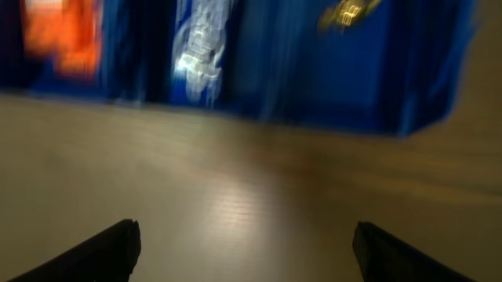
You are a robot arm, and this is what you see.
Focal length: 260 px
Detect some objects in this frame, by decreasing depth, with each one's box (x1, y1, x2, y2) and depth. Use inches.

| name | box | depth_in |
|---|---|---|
| blue plastic bin | [148, 0, 271, 118] | 8.6 |
| blue plastic bin | [210, 0, 474, 136] | 7.5 |
| orange object | [20, 0, 102, 77] | 7.1 |
| blue plastic bin | [0, 0, 146, 101] | 6.0 |

